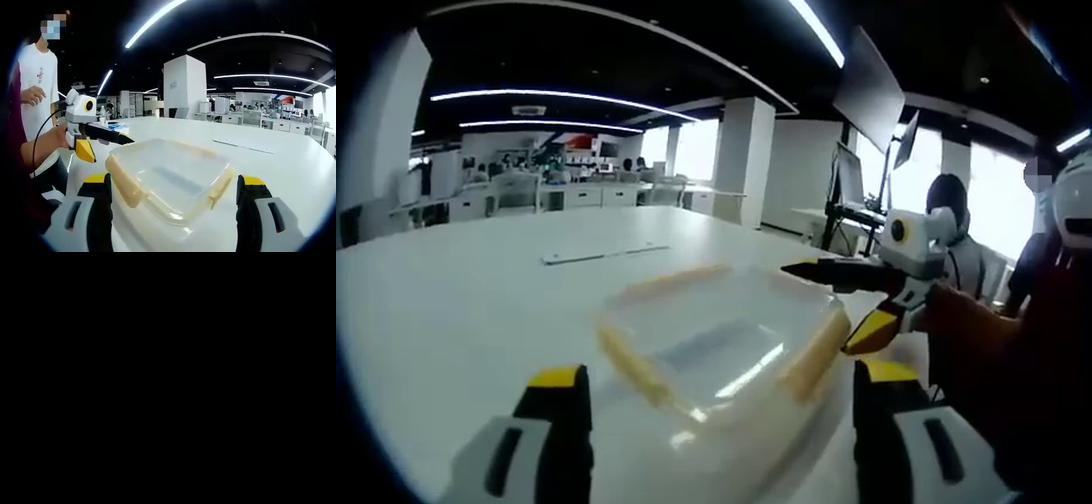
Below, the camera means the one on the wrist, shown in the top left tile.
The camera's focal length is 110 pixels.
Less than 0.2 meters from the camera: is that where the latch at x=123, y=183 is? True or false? True
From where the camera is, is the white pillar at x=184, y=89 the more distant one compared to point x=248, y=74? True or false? False
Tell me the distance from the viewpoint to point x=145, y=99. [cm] Approximately 581.6 centimeters
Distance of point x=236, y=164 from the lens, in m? Approximately 0.281 meters
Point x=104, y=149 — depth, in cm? Approximately 40.1 centimeters
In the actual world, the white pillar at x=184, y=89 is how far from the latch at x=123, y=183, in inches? Approximately 130.2 inches
